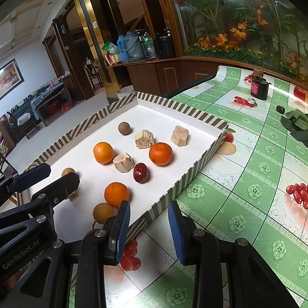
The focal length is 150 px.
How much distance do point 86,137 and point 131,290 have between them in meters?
0.282

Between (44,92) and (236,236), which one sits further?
(44,92)

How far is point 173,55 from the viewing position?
1155 millimetres

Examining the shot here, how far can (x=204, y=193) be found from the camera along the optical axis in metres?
0.169

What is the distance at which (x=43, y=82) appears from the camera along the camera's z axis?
319.6 centimetres

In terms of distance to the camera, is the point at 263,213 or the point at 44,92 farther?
the point at 44,92

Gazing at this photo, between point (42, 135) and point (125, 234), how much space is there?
3.402 meters

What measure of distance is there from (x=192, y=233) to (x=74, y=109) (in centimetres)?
366.6

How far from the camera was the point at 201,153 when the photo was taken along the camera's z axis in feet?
0.701

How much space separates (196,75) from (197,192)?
52.08 inches

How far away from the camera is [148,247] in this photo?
0.434 feet

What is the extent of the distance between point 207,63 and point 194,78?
8.84 inches

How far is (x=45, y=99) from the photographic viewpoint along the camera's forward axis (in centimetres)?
257.2

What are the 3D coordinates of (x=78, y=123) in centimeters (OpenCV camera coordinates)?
(-129.5, -55.8, 227.3)

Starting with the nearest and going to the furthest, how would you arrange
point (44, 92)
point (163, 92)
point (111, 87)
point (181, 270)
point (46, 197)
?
point (46, 197) → point (181, 270) → point (163, 92) → point (111, 87) → point (44, 92)

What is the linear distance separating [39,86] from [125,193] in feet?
16.702

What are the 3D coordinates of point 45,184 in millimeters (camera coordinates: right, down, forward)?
(-204, 53, 214)

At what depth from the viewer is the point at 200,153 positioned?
213 millimetres

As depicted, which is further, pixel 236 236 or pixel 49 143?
pixel 49 143

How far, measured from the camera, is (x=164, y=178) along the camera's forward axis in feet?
0.630

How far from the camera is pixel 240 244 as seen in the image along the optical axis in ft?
0.191

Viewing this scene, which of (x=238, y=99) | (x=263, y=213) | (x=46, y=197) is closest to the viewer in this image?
(x=46, y=197)

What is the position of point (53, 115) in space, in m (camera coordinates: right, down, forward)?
(-2.674, -1.129, 3.161)
